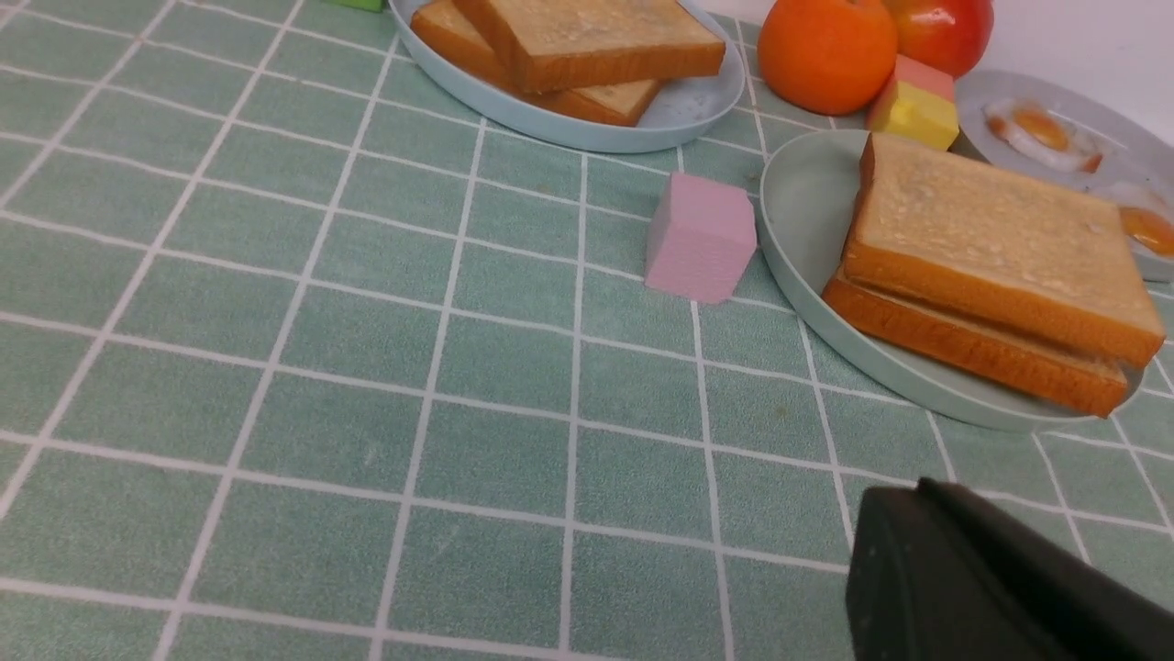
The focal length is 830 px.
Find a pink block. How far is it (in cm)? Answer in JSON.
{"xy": [701, 238], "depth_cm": 31.0}
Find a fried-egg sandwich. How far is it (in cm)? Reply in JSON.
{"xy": [990, 238], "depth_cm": 33.1}
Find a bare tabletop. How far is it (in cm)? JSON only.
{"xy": [368, 367], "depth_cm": 26.7}
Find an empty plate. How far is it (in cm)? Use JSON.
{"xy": [797, 210], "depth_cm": 39.4}
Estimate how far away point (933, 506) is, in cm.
10.7
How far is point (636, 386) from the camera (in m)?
0.292
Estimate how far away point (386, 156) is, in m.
0.346
